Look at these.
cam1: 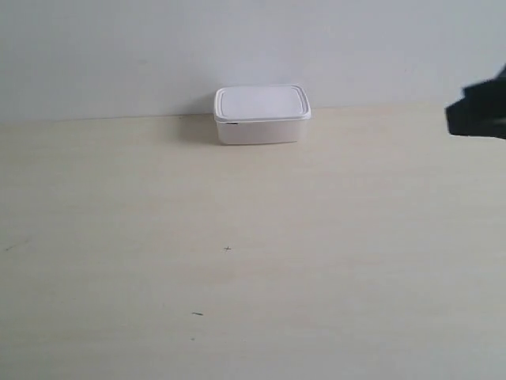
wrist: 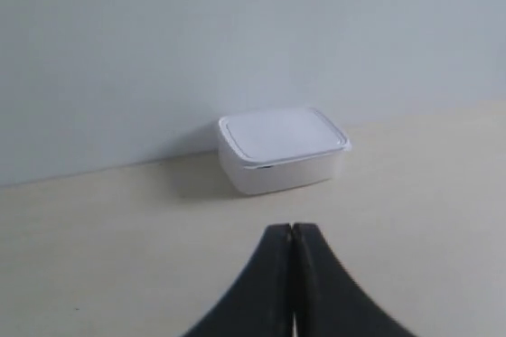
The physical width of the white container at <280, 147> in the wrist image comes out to one hundred ninety-six millimetres.
